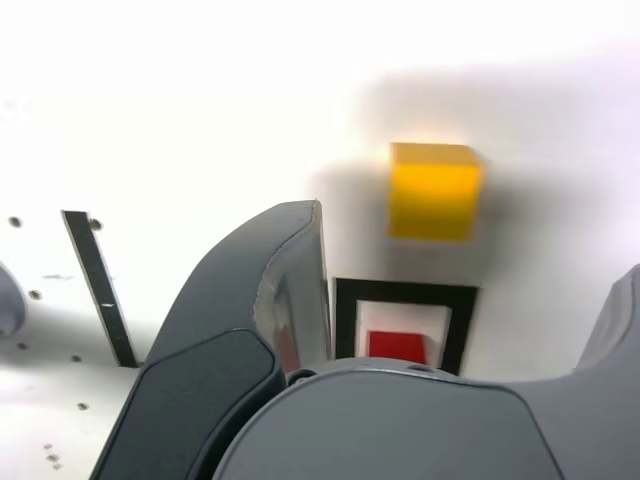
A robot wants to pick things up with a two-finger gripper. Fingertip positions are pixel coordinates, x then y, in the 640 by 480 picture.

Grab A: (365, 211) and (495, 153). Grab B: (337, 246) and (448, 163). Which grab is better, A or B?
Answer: A

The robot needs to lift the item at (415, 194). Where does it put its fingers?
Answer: [[369, 180], [483, 185]]

